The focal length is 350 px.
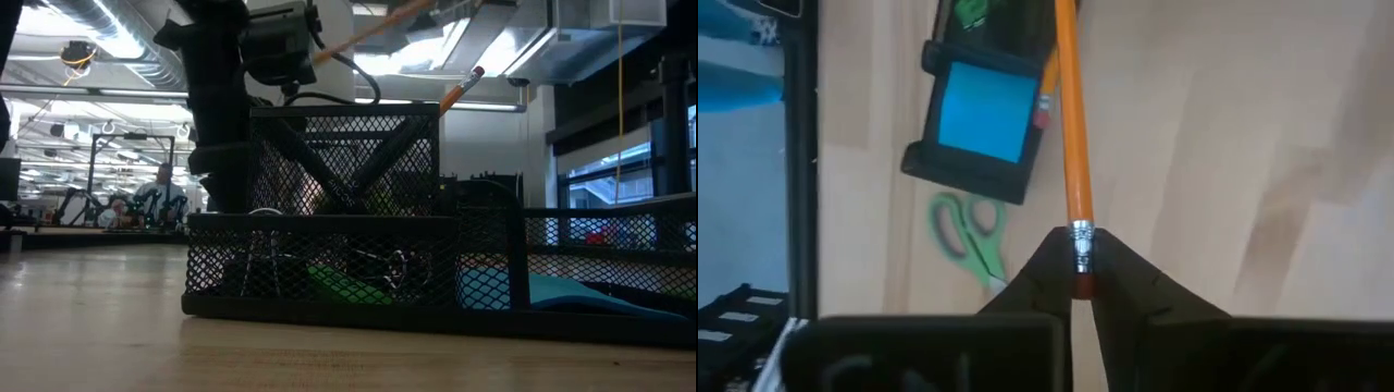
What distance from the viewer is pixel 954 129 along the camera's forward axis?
12.46 inches

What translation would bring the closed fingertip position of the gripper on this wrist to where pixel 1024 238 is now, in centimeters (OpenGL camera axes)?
(-3.2, -2.2, -23.7)

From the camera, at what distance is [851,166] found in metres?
0.337

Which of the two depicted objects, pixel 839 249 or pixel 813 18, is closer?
pixel 813 18

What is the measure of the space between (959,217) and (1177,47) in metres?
0.254

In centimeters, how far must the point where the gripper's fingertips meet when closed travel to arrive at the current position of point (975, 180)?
22.7

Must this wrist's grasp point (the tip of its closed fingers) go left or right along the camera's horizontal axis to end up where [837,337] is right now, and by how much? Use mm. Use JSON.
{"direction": "left", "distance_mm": 31}

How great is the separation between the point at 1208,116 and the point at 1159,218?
0.105 m

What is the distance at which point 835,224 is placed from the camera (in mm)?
349

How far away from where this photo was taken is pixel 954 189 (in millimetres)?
340

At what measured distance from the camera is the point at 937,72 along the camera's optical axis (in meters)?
0.308

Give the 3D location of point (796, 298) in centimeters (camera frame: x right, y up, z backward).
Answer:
(-25.7, -10.4, -35.6)

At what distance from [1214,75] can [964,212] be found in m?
0.264

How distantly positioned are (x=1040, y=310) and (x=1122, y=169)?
0.929ft

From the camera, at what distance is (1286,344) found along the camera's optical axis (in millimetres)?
35

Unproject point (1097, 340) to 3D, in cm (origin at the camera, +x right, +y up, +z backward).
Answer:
(5.2, -15.1, -36.9)

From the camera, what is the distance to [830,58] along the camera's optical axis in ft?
1.038

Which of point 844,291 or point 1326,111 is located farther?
point 844,291

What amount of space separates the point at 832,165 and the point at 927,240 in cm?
11.6

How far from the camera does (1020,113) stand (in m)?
0.313

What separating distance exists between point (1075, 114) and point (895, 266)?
30.0cm

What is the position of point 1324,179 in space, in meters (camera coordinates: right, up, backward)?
(0.264, 0.016, -0.331)

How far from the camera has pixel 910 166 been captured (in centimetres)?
31.5

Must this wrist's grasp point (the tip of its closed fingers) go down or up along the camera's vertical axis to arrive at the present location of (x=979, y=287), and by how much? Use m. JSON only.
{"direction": "down", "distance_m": 0.075}

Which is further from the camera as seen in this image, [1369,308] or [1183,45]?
[1369,308]
